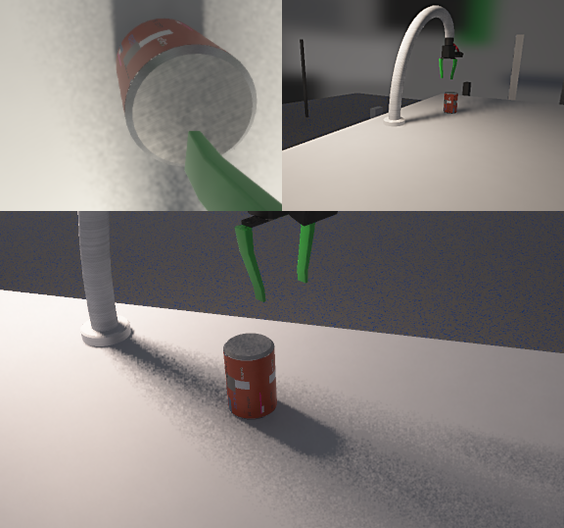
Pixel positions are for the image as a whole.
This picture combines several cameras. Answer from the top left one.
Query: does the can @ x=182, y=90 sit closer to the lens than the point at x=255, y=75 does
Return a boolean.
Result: True
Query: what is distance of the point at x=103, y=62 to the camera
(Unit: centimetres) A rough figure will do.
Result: 31 cm.
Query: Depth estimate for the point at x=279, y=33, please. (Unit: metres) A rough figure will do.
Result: 0.32 m.
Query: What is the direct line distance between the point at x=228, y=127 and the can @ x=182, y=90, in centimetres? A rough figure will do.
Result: 3 cm.
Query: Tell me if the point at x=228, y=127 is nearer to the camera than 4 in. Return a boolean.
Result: False
